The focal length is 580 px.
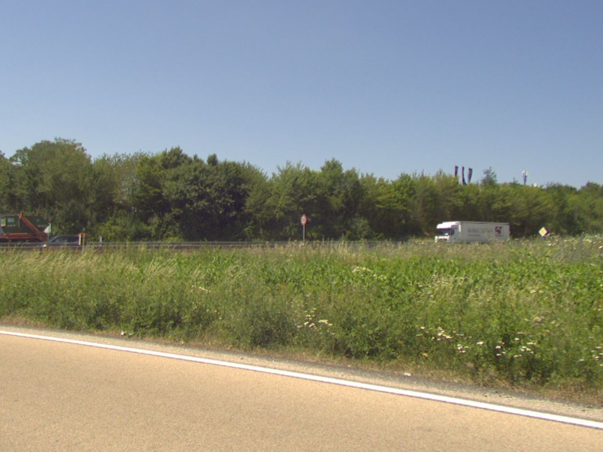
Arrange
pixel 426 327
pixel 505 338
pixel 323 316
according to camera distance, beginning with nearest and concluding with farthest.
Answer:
1. pixel 505 338
2. pixel 426 327
3. pixel 323 316

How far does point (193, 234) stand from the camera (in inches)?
3062

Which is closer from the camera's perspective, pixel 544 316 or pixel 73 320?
pixel 544 316

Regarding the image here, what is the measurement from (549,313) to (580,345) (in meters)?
0.60

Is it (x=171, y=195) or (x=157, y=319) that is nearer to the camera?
(x=157, y=319)

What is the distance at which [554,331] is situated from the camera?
18.9 ft

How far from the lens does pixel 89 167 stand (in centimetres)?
7599

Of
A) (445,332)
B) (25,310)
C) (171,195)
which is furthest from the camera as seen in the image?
(171,195)

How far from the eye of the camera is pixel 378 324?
6.68m

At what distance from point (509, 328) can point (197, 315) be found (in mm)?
3911

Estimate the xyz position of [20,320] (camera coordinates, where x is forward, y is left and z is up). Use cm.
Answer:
(864, 447, -146)

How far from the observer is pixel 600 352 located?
6278mm

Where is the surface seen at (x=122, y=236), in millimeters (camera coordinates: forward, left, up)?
(75181, 24159, -1384)

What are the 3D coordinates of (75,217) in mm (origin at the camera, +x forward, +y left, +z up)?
(74387, 30521, 1248)

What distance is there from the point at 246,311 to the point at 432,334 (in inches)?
97.8

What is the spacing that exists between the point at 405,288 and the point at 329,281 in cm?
135

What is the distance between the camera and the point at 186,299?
311 inches

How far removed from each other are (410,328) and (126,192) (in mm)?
73816

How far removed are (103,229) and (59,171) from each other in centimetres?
963

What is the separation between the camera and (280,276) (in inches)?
421

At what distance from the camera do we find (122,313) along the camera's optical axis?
832cm

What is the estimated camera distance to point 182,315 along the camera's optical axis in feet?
25.8
